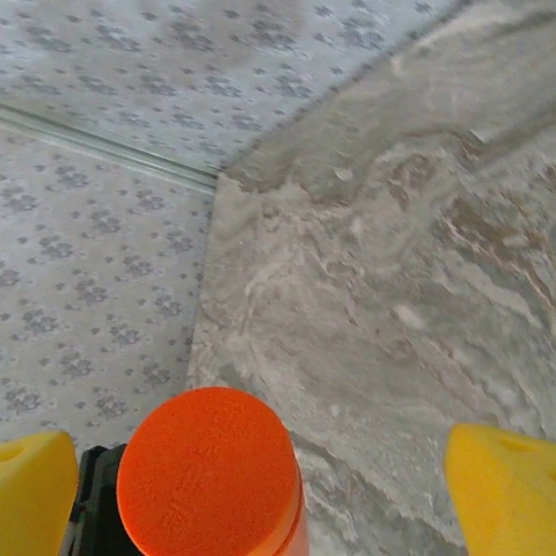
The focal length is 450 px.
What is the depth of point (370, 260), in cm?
40.8
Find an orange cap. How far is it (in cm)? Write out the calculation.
Location: (211, 487)
Endpoints: (119, 471), (298, 471)
Apparent span = 298 - 119 = 179 px
Physical span ≈ 5.0 cm
Depth = focal length * physical span / apparent span = 450 * 5.0 / 179 = 12.6 cm
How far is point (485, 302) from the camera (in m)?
0.30
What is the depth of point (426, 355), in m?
0.33
